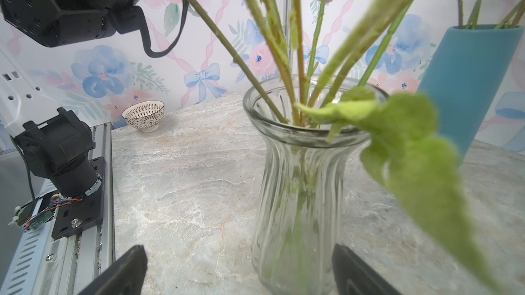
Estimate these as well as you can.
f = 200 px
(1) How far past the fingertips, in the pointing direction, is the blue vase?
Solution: 21.9 cm
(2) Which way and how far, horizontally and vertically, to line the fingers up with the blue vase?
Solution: 31.4 cm to the right; 5.0 cm up
